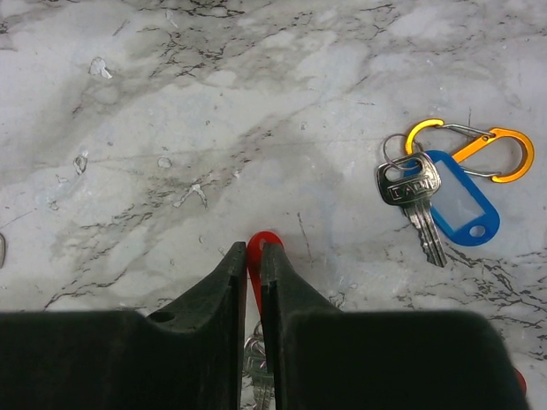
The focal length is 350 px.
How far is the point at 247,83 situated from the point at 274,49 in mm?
19

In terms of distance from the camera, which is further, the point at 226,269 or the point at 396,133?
the point at 396,133

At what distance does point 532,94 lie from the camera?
146mm

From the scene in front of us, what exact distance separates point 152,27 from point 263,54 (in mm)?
52

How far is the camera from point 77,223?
0.167 m

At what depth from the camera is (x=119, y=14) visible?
156mm

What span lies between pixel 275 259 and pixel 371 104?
8.2 cm

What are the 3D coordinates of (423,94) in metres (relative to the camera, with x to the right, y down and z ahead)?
(0.065, -0.047, 0.150)

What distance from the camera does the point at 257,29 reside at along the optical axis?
15.2 centimetres

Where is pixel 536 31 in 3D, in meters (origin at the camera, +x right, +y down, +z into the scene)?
(0.110, -0.072, 0.144)

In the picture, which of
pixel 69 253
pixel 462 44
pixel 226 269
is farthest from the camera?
pixel 69 253

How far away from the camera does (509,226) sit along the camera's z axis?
5.99 inches

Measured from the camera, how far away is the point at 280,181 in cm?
15.8

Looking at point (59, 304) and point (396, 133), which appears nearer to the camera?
point (396, 133)

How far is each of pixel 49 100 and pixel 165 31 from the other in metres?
0.065

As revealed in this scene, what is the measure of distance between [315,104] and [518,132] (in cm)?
8.4

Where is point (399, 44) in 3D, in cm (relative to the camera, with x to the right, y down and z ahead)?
(5.4, -6.9, 14.9)

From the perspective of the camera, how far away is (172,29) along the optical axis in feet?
0.509

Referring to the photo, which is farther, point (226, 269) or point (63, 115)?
point (63, 115)

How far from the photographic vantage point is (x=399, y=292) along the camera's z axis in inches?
6.24

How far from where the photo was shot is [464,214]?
149mm

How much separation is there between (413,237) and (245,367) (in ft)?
0.326

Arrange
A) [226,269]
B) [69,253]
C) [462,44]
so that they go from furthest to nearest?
[69,253], [462,44], [226,269]
